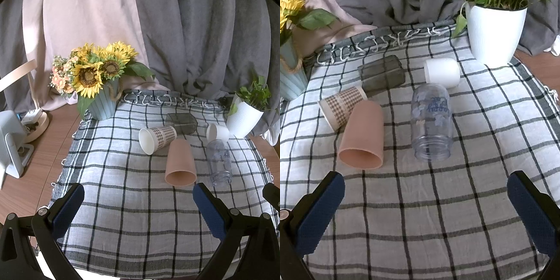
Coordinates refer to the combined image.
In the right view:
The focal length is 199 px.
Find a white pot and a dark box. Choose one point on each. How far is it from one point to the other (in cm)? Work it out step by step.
White pot: pixel (495, 33), depth ≈ 36.9 cm
Dark box: pixel (382, 76), depth ≈ 40.6 cm
Gap in the image plane ≈ 25.1 cm
Depth gap = 40.6 - 36.9 = 3.7 cm
Straight-line distance = √(gap in the image plane² + depth gap²) = √(25.1² + 3.7²) = 25.4 cm
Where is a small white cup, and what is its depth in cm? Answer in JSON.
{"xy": [442, 73], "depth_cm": 37.4}
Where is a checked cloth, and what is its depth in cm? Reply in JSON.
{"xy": [423, 232], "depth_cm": 25.0}
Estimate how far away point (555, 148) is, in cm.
29.8
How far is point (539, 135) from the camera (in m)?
0.32
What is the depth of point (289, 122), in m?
0.42
